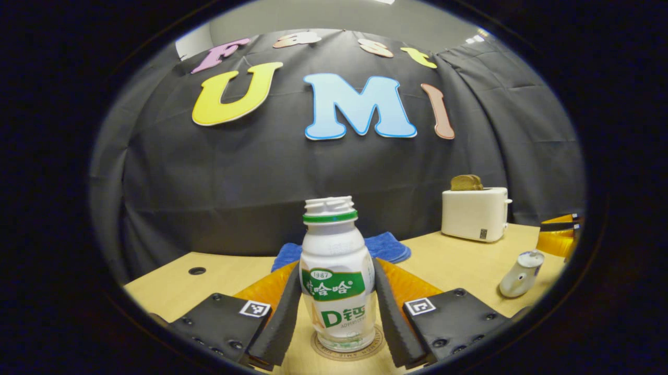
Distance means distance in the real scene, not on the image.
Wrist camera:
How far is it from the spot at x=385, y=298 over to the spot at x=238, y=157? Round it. 48 cm
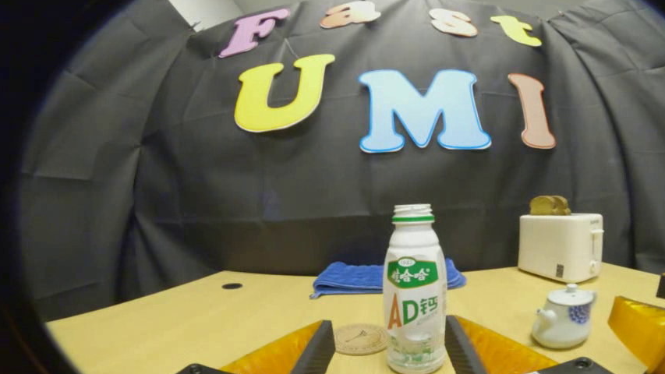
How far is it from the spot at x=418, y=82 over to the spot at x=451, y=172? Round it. 33 cm
